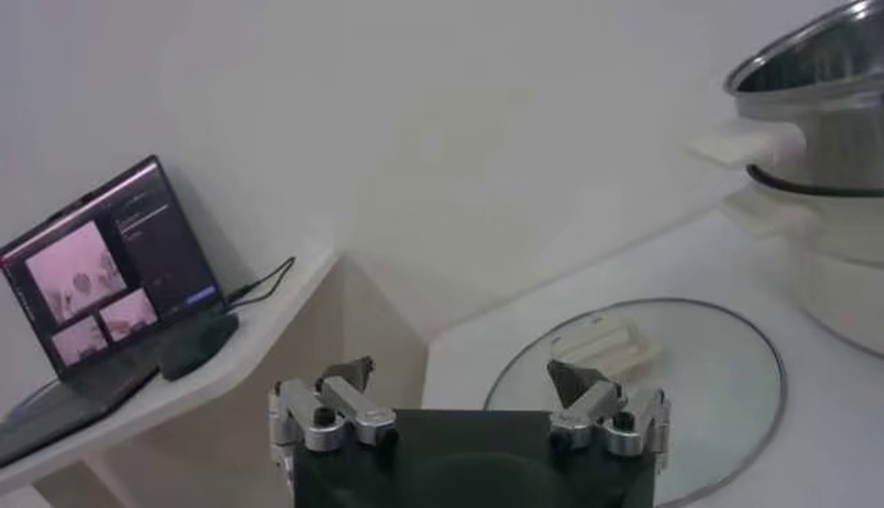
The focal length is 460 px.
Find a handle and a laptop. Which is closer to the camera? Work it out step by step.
Handle: at (747, 141), depth ≈ 31.4 cm
Laptop: at (108, 274), depth ≈ 71.6 cm
Comparison: 31.4 < 71.6
Answer: handle
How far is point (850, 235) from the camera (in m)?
0.303
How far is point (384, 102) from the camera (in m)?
0.637
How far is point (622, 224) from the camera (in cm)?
66.8
